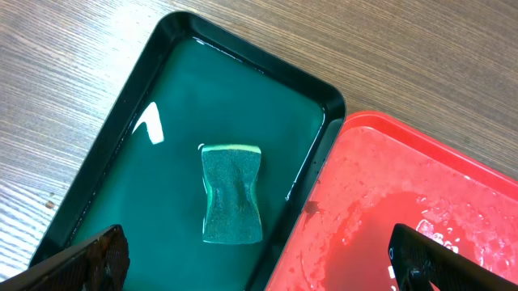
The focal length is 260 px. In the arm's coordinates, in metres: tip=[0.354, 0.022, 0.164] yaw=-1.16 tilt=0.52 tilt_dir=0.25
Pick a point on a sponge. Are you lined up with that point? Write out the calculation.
Sponge: pixel (232, 194)
Where the gripper would land: (244, 192)
Offset right in the picture: about -0.011 m
Offset up in the picture: about -0.002 m
Picture right, in the arm's axes = (cos(yaw), sin(yaw)) = (cos(-1.16), sin(-1.16)) = (0.399, -0.917)
Picture up, in the arm's axes = (-sin(yaw), cos(yaw)) = (0.917, 0.399)
Move = offset right * picture right + offset up * picture up = -0.011 * (0.399, -0.917) + (-0.002) * (0.917, 0.399) = (-0.006, 0.009) m
New position = tip + move = (0.354, 0.022) + (-0.006, 0.009) = (0.348, 0.031) m
Length of the move = sqrt((-0.006)^2 + 0.009^2) = 0.011 m
Lined up (within 0.02 m)? 0.011 < 0.02, so yes
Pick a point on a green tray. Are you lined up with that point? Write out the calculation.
Green tray: pixel (187, 90)
Where the gripper would land: (244, 192)
Offset right in the picture: about -0.057 m
Offset up in the picture: about 0.099 m
Picture right, in the arm's axes = (cos(yaw), sin(yaw)) = (cos(-1.16), sin(-1.16)) = (0.399, -0.917)
Picture up, in the arm's axes = (-sin(yaw), cos(yaw)) = (0.917, 0.399)
Move = offset right * picture right + offset up * picture up = -0.057 * (0.399, -0.917) + 0.099 * (0.917, 0.399) = (0.068, 0.092) m
New position = tip + move = (0.354, 0.022) + (0.068, 0.092) = (0.422, 0.114) m
Length of the move = sqrt(0.068^2 + 0.092^2) = 0.114 m
Lined up (within 0.02 m)? 0.114 >= 0.02, so no
